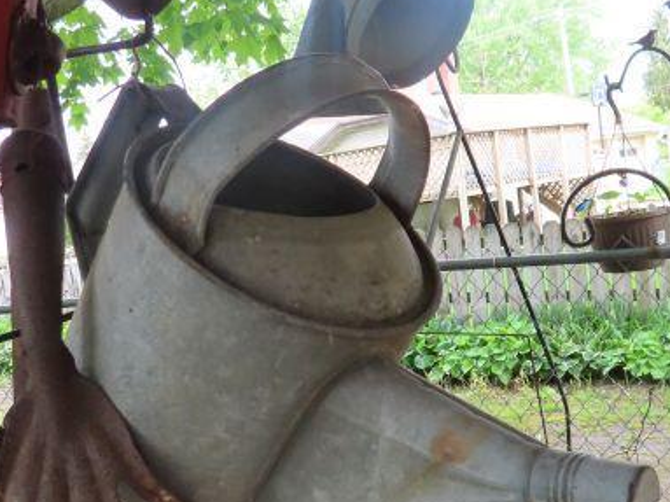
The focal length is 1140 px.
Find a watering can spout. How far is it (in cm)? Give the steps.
Position in the image: (420, 473)
Endpoints: (270, 476), (651, 473)
Apparent size = sqrt((651 - 270)^2 + (476 - 473)^2) = 381 px
True size: about 20.2 cm
Depth = focal length * true size / apparent size = 1140 * 20.2 / 381 = 60.4 cm
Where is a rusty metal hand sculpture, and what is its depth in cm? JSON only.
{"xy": [55, 397], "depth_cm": 66.2}
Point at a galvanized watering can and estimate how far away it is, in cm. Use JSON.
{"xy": [296, 348], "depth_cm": 61.9}
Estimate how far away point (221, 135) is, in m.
0.61
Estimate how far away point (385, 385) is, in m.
0.62
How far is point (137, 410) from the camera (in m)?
0.66
